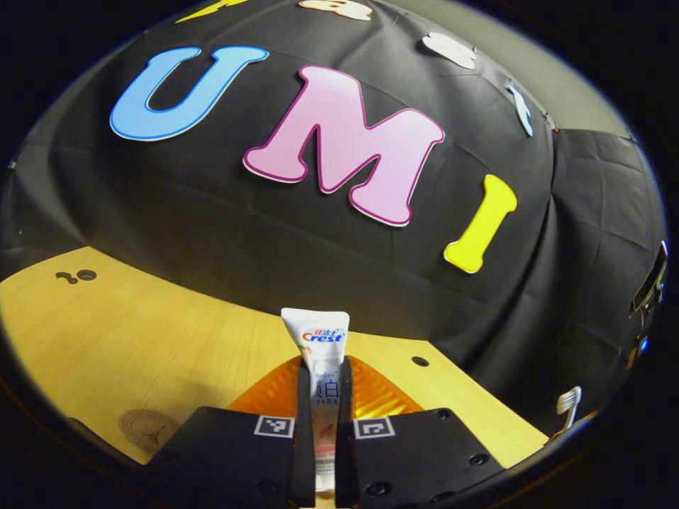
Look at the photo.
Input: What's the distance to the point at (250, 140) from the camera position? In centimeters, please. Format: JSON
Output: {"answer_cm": 34.9}
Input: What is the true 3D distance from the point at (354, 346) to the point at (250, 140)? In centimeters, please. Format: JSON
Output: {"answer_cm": 55.1}
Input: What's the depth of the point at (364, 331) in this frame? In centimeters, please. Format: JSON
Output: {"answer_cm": 57.3}
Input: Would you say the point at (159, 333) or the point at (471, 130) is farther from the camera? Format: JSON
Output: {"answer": "point at (471, 130)"}
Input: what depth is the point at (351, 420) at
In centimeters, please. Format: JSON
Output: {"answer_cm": 6.7}
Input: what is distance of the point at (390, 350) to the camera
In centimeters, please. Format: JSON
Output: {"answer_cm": 53.7}
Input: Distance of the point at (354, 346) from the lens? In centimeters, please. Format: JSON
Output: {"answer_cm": 50.1}
